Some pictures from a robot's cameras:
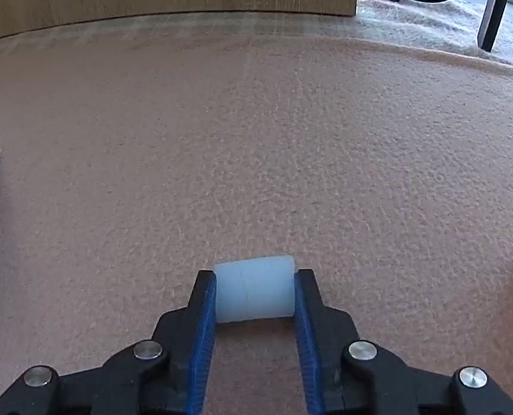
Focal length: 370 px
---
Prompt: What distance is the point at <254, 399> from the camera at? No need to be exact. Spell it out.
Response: eleven centimetres

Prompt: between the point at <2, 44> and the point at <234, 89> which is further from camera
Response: the point at <2, 44>

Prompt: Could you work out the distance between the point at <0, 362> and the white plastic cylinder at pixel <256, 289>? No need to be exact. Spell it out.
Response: eleven centimetres

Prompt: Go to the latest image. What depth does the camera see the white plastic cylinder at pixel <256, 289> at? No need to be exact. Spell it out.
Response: twelve centimetres

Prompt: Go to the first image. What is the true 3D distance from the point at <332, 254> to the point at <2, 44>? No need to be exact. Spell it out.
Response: thirty-nine centimetres

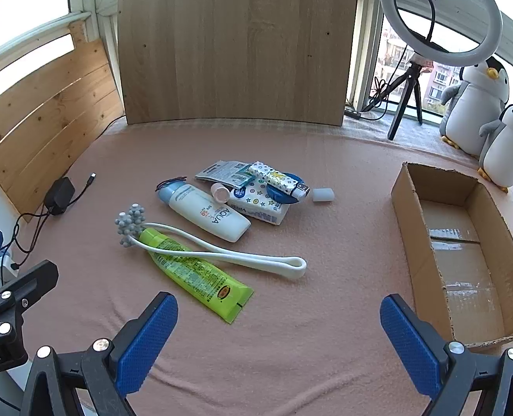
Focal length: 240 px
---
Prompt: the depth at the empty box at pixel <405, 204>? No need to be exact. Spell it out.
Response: twenty-seven centimetres

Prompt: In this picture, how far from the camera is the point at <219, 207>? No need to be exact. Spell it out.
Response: thirty centimetres

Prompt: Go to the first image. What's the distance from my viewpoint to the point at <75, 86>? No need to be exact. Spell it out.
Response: twenty-two centimetres

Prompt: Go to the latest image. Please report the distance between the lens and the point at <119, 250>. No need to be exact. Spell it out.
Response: twenty-nine centimetres

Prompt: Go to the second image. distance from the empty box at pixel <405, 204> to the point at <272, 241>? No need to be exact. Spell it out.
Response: eighteen centimetres

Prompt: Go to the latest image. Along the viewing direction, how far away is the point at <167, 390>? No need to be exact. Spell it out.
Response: seventeen centimetres

